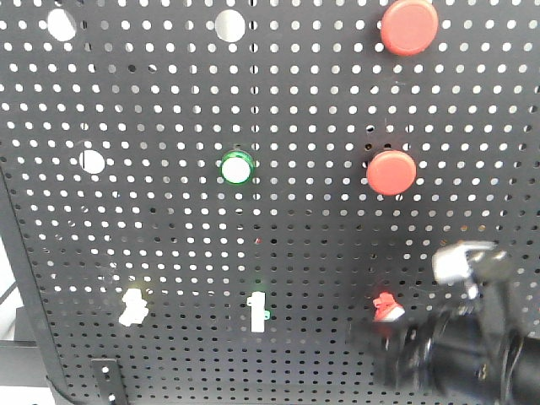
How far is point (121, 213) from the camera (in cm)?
38.5
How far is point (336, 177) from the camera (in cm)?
36.1
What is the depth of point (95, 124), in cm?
34.9
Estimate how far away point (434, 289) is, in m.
0.416
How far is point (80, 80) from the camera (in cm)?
33.2
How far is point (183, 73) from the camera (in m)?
0.326
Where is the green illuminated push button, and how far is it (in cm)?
(237, 167), 34.6 cm
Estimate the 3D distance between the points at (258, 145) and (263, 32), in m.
0.089
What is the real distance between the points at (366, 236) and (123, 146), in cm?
23.1
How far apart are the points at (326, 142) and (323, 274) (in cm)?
13.5
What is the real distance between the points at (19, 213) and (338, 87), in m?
0.314
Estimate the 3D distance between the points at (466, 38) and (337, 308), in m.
0.270
